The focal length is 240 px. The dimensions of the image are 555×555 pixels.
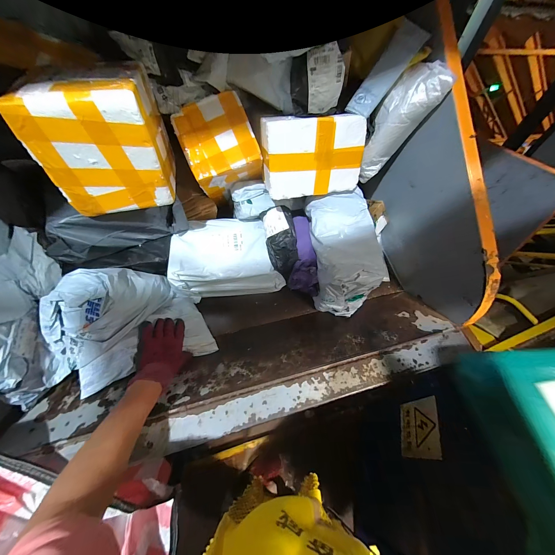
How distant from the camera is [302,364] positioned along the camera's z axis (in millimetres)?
528

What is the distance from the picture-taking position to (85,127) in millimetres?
397

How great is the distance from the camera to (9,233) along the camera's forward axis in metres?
0.553

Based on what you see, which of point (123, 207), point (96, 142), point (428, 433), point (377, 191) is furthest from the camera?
point (377, 191)

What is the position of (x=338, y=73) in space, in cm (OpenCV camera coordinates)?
(12.6, -41.7, 49.7)

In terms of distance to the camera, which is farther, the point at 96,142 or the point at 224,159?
the point at 224,159

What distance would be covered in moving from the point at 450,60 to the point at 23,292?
0.977m

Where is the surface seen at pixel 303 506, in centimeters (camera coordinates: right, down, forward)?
(3.1, 27.7, 29.5)

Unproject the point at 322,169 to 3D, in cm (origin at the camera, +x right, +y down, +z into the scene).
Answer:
(10.6, -25.1, 56.7)

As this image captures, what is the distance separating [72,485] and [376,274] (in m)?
0.562

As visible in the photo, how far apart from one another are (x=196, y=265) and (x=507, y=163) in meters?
1.352

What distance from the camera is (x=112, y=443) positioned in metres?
0.335

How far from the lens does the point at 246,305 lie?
697mm

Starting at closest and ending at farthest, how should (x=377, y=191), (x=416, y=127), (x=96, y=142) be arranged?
1. (x=96, y=142)
2. (x=416, y=127)
3. (x=377, y=191)

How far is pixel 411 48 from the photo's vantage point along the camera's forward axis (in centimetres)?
51.2

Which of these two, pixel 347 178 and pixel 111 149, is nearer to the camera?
pixel 111 149

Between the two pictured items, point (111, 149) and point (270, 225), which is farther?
point (270, 225)

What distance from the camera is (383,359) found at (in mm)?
532

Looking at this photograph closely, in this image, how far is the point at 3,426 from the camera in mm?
462

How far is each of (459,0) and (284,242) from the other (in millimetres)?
1602

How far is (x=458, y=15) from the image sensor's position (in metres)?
1.210

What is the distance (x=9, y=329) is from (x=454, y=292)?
3.066ft

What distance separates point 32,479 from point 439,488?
0.809 metres
